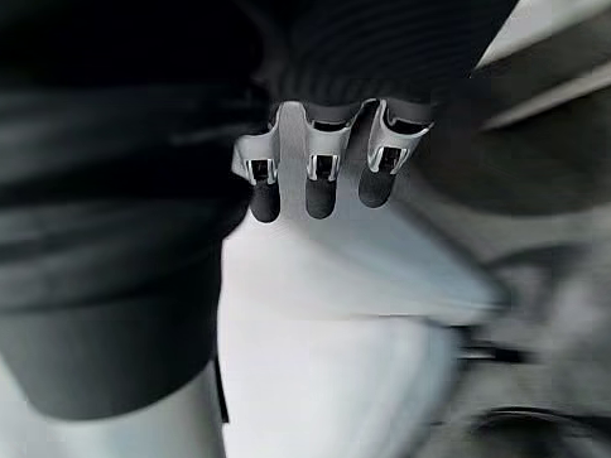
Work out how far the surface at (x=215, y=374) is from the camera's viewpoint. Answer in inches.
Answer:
approx. 3.0 inches
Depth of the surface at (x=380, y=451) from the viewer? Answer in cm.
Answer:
approx. 41.9 centimetres
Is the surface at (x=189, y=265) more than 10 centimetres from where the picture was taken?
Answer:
nope
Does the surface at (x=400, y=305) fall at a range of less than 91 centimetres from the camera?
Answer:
yep
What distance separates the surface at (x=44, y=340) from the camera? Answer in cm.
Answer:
approx. 5.4 centimetres
